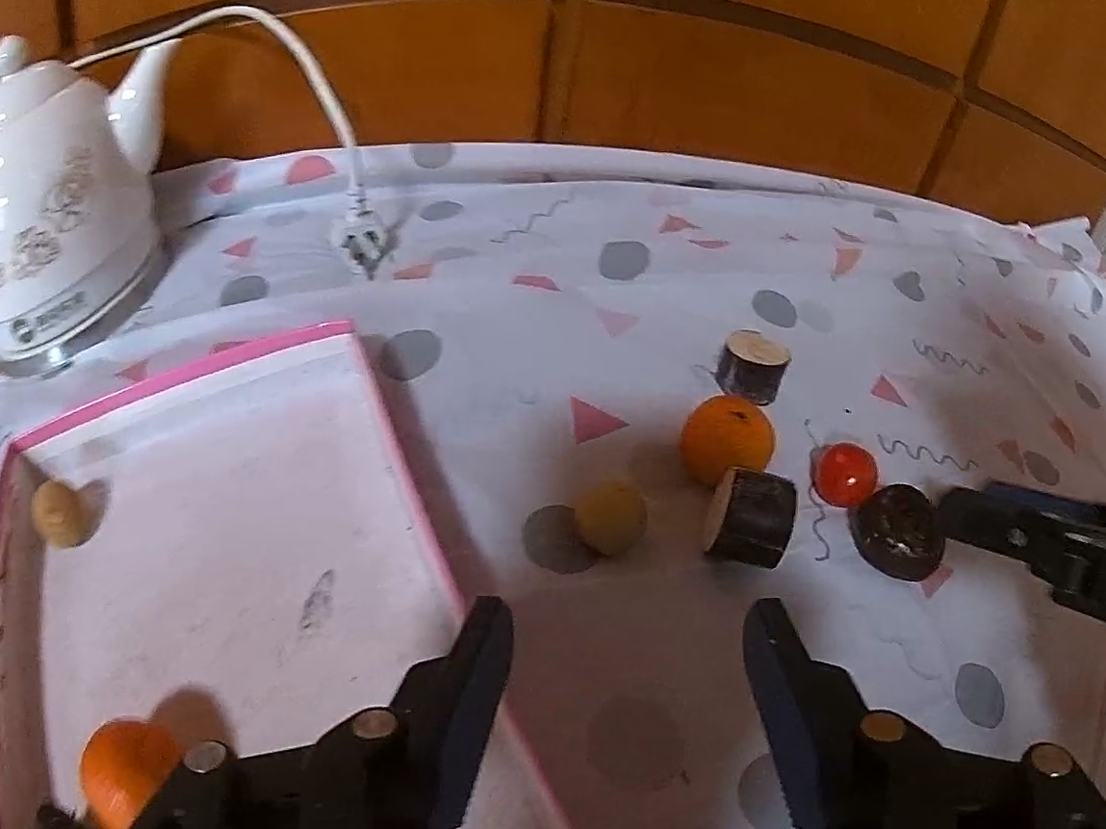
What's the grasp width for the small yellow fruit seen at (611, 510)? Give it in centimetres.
2.7 centimetres
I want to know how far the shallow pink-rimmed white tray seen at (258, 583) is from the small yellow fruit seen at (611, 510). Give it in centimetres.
13.2 centimetres
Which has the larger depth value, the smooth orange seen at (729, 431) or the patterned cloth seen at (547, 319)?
the patterned cloth
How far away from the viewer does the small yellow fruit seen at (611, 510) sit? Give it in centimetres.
20.8 centimetres
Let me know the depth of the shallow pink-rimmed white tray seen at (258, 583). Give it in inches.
7.0 inches
